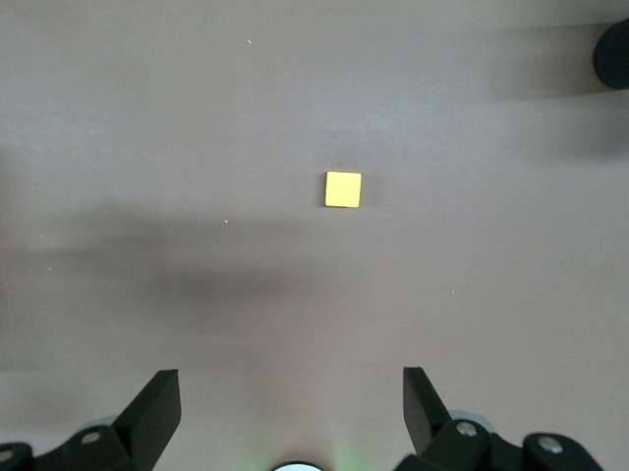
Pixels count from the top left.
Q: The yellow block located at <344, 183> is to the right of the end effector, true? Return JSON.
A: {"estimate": true}
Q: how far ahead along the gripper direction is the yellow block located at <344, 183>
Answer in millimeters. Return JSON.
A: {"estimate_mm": 407}
